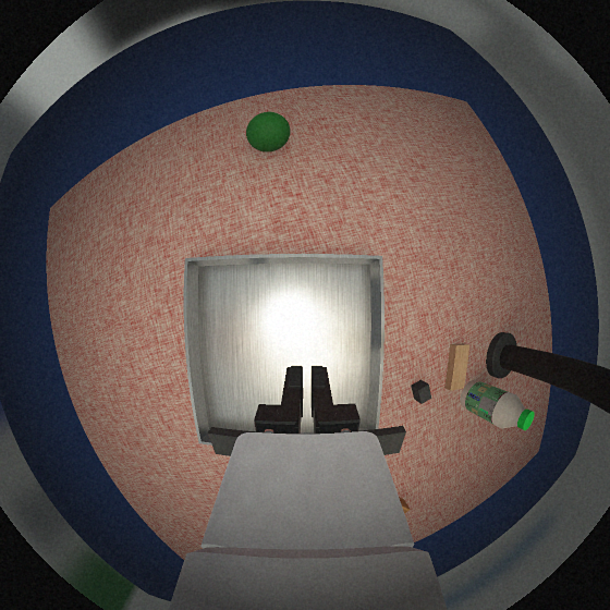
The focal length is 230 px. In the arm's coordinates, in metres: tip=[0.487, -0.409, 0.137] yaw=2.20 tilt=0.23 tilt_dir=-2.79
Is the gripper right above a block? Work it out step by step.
Block: pixel (421, 391)
Going straight down, the gripper lands at: (299, 347)
Error right in the picture: about 0.175 m
Error up in the picture: about -0.072 m
Picture right, in the arm's axes = (cos(yaw), sin(yaw)) = (cos(2.20), sin(2.20)) = (-0.589, 0.808)
Picture up, in the arm's axes = (-sin(yaw), cos(yaw)) = (-0.808, -0.589)
Move = error right * picture right + error up * picture up = 0.175 * (-0.589, 0.808) + (-0.072) * (-0.808, -0.589) = (-0.045, 0.184) m
New position = tip + move = (0.487, -0.409) + (-0.045, 0.184) = (0.442, -0.225) m
Length of the move = sqrt((-0.045)^2 + 0.184^2) = 0.189 m
Lined up (within 0.02 m)? 0.189 >= 0.02, so no
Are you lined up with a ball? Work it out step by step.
Ball: pixel (268, 132)
Going straight down, the gripper lands at: (299, 347)
Error right in the picture: about -0.045 m
Error up in the picture: about 0.293 m
Picture right, in the arm's axes = (cos(yaw), sin(yaw)) = (cos(2.20), sin(2.20)) = (-0.589, 0.808)
Picture up, in the arm's axes = (-sin(yaw), cos(yaw)) = (-0.808, -0.589)
Move = error right * picture right + error up * picture up = -0.045 * (-0.589, 0.808) + 0.293 * (-0.808, -0.589) = (-0.210, -0.209) m
New position = tip + move = (0.487, -0.409) + (-0.210, -0.209) = (0.277, -0.618) m
Length of the move = sqrt((-0.210)^2 + (-0.209)^2) = 0.296 m
Lined up (within 0.02 m)? 0.296 >= 0.02, so no
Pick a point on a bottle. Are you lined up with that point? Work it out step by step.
Bottle: pixel (496, 405)
Going straight down, the gripper lands at: (299, 347)
Error right in the picture: about 0.289 m
Error up in the picture: about -0.097 m
Picture right, in the arm's axes = (cos(yaw), sin(yaw)) = (cos(2.20), sin(2.20)) = (-0.589, 0.808)
Picture up, in the arm's axes = (-sin(yaw), cos(yaw)) = (-0.808, -0.589)
Move = error right * picture right + error up * picture up = 0.289 * (-0.589, 0.808) + (-0.097) * (-0.808, -0.589) = (-0.092, 0.291) m
New position = tip + move = (0.487, -0.409) + (-0.092, 0.291) = (0.395, -0.118) m
Length of the move = sqrt((-0.092)^2 + 0.291^2) = 0.305 m
Lined up (within 0.02 m)? 0.305 >= 0.02, so no
